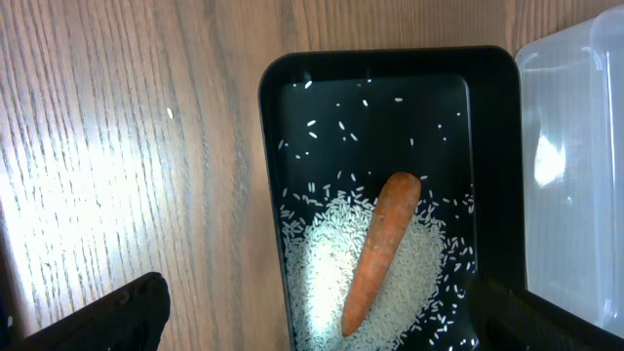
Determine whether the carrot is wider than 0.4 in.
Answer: Yes
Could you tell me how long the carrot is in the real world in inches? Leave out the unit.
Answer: 4.9
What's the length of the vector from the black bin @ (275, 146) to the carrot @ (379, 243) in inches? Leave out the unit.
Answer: 4.0
